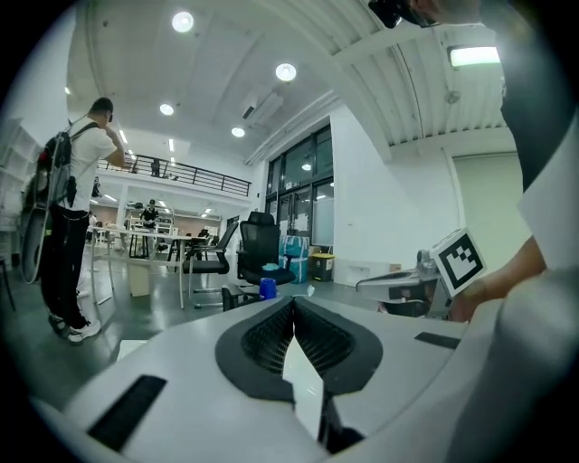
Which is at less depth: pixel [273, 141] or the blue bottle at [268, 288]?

The blue bottle at [268, 288].

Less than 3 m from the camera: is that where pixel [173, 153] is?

No.

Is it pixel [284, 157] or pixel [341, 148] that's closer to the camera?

Pixel [341, 148].

